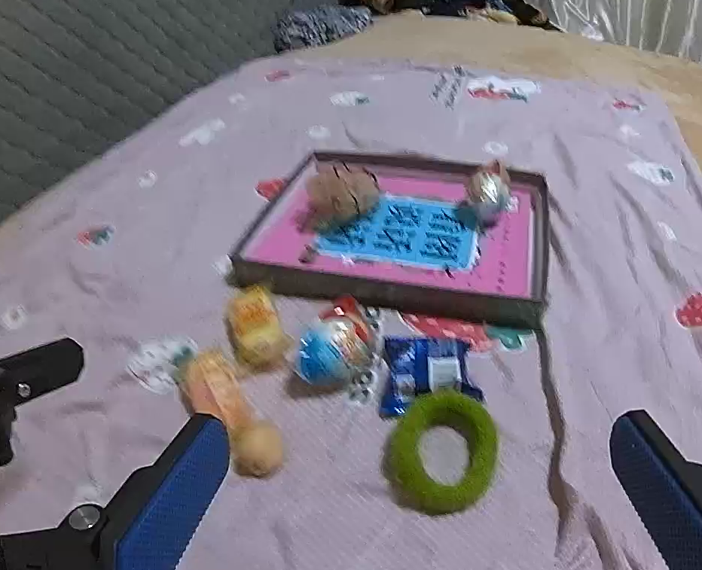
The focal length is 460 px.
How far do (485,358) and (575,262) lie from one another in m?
0.167

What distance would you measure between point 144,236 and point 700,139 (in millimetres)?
956

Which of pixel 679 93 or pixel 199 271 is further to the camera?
pixel 679 93

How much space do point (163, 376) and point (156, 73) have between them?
2.661 ft

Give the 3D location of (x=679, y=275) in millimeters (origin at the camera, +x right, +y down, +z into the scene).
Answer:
(344, -9, 401)

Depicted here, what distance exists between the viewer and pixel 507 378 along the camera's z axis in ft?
1.125

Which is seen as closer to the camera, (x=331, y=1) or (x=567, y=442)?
(x=567, y=442)

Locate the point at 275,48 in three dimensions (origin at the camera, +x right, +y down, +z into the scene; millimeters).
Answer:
(-257, -727, 1297)

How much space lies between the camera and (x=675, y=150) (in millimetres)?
611

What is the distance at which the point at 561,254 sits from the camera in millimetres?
449

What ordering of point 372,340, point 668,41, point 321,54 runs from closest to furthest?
1. point 372,340
2. point 321,54
3. point 668,41

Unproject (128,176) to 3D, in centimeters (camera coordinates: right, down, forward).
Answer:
(-35.5, -16.6, 65.6)

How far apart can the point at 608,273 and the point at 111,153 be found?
2.570 feet

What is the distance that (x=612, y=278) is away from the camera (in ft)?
1.355

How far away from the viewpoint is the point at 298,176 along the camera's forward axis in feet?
1.900

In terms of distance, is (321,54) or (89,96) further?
(321,54)

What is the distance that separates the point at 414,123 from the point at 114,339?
53.8 cm

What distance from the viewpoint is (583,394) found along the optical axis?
1.034 ft

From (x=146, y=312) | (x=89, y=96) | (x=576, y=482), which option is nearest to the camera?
(x=576, y=482)

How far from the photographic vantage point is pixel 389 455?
29.9 centimetres

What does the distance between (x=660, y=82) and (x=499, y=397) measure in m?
1.147

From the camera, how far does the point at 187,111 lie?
0.821m

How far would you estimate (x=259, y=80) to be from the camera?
93.0cm
